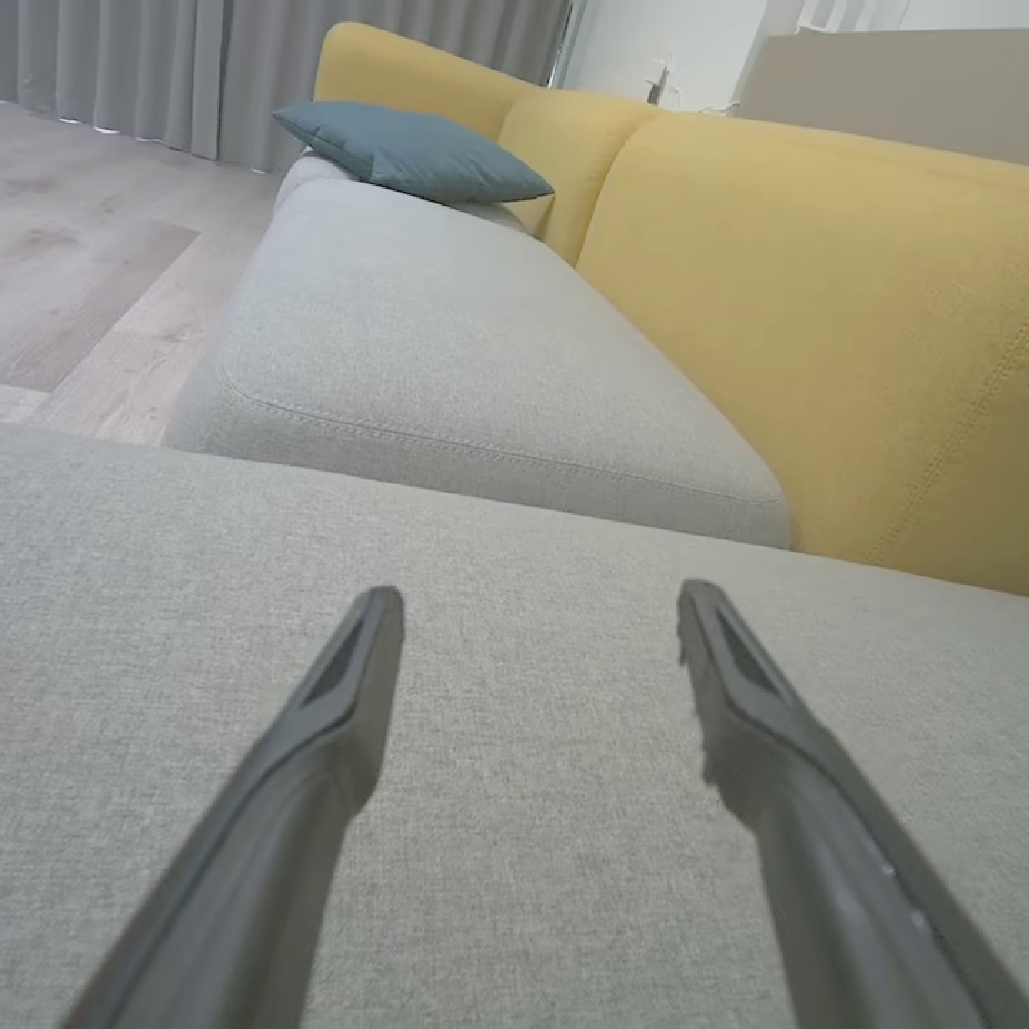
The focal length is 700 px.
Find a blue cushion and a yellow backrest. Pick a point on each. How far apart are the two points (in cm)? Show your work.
Blue cushion: pixel (405, 152), depth ≈ 142.2 cm
Yellow backrest: pixel (958, 323), depth ≈ 59.0 cm
Offset in the image plane ≈ 88.5 cm
Depth offset = 142.2 - 59.0 = 83.2 cm
Distance = √(offset in the image plane² + depth offset²) = √(88.5² + 83.2²) = 121.5 cm
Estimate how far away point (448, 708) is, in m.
0.239
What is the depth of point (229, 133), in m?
3.033
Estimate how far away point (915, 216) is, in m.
0.660
